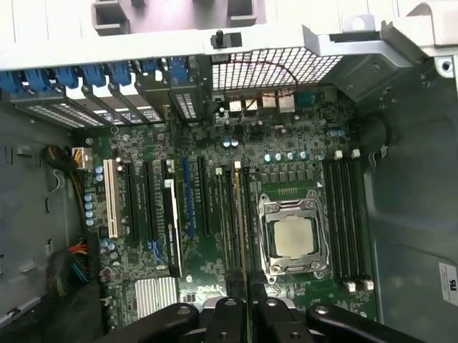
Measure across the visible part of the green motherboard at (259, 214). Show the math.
Actual size ~ 30.9 cm
Opposite edges: (97, 235), (364, 202)
Size in the image = sqrt((364 - 97)**2 + (235 - 202)**2) = 269 px
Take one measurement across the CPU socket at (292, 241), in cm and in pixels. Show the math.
Actual size ~ 8.2 cm
Opposite edges: (287, 200), (297, 272)
Size in the image = sqrt((297 - 287)**2 + (272 - 200)**2) = 73 px
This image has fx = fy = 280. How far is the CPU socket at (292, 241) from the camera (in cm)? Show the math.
Depth = focal length * actual size / size in the image = 280 * 8.2 / 73 = 31.5 cm
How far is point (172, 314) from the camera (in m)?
0.105
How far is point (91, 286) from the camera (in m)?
0.278
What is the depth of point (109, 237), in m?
0.304
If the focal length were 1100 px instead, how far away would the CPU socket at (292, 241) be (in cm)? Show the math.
Depth = focal length * actual size / size in the image = 1100 * 8.2 / 73 = 123.6 cm
